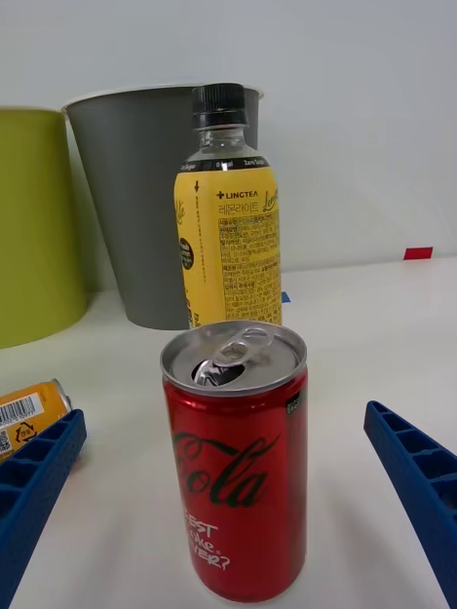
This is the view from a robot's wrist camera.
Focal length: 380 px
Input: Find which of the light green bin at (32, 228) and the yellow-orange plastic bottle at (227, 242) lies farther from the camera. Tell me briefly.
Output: The light green bin, I'd say.
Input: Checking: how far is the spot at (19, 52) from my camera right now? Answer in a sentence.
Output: It's roughly 42.8 cm from the lens.
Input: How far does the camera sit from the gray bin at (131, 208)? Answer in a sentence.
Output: I'd estimate 35.7 cm.
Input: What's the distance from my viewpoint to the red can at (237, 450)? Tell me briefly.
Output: Close to 12.0 cm.
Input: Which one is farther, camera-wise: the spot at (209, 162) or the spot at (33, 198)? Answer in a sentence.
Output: The farther one is the spot at (33, 198).
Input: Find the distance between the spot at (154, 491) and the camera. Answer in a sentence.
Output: It's roughly 21.0 cm from the lens.
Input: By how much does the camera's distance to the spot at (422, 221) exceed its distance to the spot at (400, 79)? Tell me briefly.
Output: Roughly 8.0 cm.
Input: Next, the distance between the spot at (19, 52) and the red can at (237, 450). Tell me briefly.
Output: Just about 51.3 cm.
